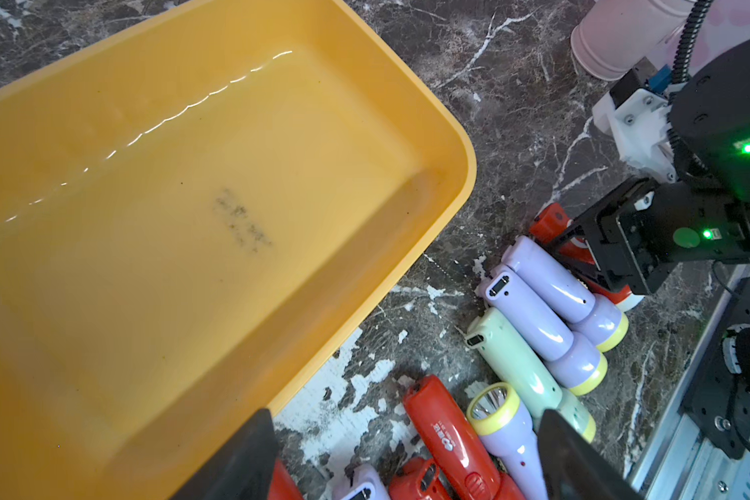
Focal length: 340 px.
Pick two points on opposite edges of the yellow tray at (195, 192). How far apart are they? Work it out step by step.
Physical size ≈ 24.7 cm
Opposite edges: (16, 82), (281, 408)
Size in pixels = √((281 − 16)² + (408 − 82)²) = 420 px
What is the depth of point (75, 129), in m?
0.239
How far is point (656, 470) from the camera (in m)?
0.318
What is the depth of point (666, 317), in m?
0.373
